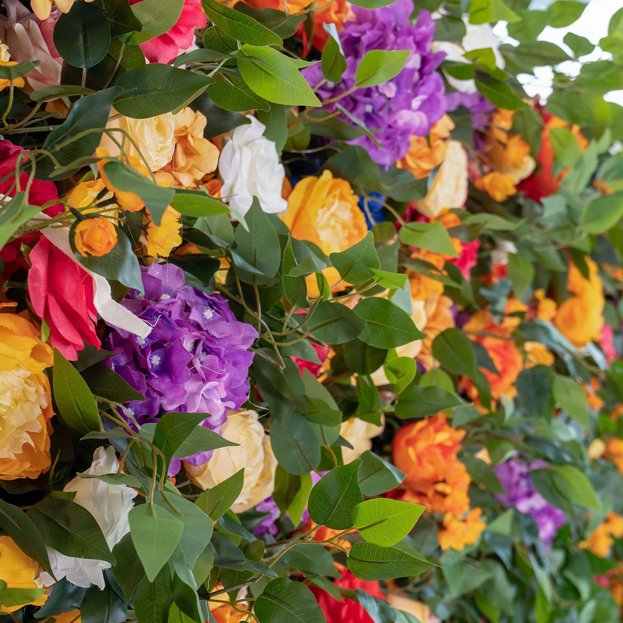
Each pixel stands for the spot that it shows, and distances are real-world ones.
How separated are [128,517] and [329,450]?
0.85ft

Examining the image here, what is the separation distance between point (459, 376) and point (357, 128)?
41 cm

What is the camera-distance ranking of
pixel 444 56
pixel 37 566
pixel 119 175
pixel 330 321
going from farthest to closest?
pixel 444 56 → pixel 330 321 → pixel 37 566 → pixel 119 175

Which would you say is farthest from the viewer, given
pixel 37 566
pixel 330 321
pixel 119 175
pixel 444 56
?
pixel 444 56

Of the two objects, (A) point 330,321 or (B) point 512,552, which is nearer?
(A) point 330,321

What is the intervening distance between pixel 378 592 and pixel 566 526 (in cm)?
49

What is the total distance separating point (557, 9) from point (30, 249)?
0.75 meters

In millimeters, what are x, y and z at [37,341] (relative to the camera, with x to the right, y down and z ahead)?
(-174, 19, 427)

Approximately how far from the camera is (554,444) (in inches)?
38.1

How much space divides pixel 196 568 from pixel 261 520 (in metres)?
0.21

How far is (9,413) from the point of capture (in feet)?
1.35

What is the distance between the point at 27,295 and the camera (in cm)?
46

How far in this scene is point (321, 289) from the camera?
527 millimetres

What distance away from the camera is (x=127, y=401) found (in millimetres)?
465

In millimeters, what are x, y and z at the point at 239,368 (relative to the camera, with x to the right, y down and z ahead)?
(-55, 43, 514)

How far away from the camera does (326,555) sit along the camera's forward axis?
2.05 feet

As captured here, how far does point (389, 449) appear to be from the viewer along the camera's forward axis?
2.75 ft

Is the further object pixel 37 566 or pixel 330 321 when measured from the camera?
pixel 330 321

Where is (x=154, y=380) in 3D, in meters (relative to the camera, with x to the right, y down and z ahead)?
(-0.11, 0.05, 0.48)

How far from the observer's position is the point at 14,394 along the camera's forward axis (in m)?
0.41

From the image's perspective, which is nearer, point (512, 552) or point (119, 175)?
point (119, 175)

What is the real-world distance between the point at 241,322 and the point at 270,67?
0.20 metres

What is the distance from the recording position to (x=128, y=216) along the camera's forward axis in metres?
0.47
